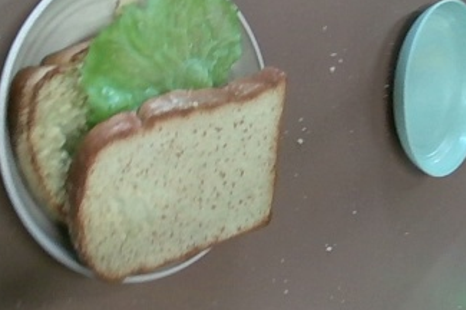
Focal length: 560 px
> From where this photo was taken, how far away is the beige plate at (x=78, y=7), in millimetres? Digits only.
316
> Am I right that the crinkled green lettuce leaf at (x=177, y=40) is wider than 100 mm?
No
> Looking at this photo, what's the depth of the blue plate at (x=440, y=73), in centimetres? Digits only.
65
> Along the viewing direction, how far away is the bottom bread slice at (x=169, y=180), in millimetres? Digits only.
319
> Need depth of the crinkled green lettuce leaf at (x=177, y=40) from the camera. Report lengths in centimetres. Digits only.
32
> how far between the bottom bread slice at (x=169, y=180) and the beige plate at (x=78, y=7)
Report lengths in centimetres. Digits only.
11
